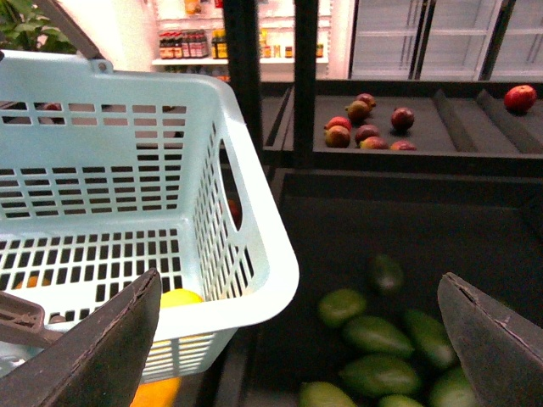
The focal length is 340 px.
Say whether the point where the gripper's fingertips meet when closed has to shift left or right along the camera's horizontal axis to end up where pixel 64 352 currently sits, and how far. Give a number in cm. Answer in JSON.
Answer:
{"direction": "left", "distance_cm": 4.9}

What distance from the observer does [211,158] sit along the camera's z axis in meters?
0.367

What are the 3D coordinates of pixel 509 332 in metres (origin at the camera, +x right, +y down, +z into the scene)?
(0.052, 0.028, 0.073)

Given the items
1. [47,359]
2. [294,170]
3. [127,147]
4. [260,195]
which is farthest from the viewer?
[294,170]

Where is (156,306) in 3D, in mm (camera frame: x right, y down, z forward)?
(-33, 29, 97)

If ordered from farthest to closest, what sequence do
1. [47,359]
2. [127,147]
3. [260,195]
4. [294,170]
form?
[294,170] > [127,147] > [260,195] > [47,359]

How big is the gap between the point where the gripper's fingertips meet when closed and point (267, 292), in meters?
0.092

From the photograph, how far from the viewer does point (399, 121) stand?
1036 mm

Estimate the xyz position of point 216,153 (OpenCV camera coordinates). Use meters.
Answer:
(-0.055, -0.054, 0.341)

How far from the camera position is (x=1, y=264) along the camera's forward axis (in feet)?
1.249

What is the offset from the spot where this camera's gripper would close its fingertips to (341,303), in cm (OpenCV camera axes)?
(9.8, 12.2, 40.9)

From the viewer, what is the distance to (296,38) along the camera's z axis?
0.652m

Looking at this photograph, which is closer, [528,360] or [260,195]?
[528,360]

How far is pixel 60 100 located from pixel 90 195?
12.2cm

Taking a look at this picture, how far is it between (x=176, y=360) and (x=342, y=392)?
0.236 m

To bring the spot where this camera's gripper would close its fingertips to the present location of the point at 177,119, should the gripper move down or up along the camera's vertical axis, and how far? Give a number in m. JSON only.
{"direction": "up", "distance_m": 0.124}

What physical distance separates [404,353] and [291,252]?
0.338m

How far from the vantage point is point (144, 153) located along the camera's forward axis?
15.59 inches

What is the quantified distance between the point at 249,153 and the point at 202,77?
0.144 metres

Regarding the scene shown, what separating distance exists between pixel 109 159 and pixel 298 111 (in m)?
0.440

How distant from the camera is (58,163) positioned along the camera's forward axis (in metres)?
0.378

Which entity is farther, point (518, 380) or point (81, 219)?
point (81, 219)

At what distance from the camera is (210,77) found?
0.379 m

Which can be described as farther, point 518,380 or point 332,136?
point 332,136

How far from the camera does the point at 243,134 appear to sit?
1.000 feet

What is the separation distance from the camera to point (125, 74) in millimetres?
344

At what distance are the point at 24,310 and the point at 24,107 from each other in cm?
28.9
